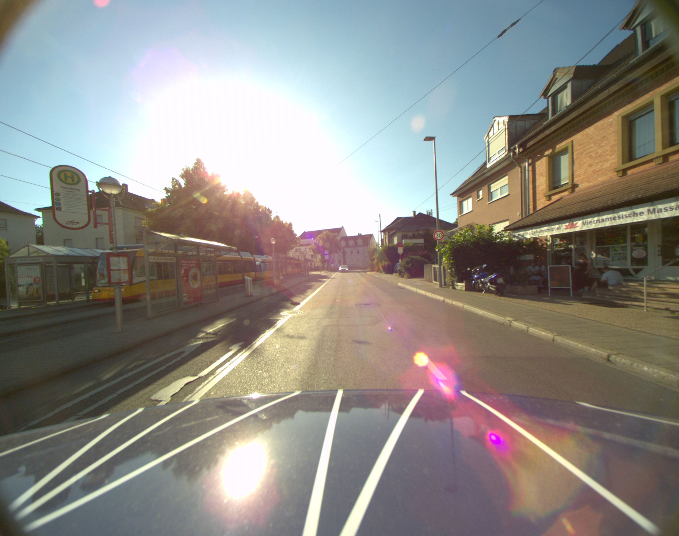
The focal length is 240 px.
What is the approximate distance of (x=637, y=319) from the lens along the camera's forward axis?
587cm

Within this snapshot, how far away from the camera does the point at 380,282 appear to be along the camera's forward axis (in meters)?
21.9

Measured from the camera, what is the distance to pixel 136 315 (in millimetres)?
9624

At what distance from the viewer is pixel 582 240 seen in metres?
10.3

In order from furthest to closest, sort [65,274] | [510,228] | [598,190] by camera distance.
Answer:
[65,274] → [510,228] → [598,190]

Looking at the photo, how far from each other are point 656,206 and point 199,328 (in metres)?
13.3

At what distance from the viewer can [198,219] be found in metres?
24.1

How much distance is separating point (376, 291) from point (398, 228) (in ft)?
105

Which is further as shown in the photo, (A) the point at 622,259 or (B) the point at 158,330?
(A) the point at 622,259

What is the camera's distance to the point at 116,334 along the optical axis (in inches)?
223

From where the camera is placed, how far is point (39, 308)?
12.5 meters

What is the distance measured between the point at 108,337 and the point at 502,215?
63.4 feet

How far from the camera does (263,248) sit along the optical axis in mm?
45698

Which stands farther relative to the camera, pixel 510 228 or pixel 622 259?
pixel 510 228

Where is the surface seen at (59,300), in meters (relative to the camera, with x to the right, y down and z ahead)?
(-16.80, 1.75, 14.24)

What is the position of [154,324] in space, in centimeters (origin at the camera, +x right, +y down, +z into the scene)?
(-562, 163, 720)

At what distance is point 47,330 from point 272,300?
7.60 m

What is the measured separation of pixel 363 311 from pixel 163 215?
2530cm

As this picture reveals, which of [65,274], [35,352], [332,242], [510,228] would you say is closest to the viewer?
[35,352]

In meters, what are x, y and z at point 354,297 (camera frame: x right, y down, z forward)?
(0.72, 1.41, 12.64)

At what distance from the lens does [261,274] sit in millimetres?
29513

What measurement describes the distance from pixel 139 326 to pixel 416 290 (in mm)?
12747

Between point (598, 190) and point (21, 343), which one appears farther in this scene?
point (598, 190)
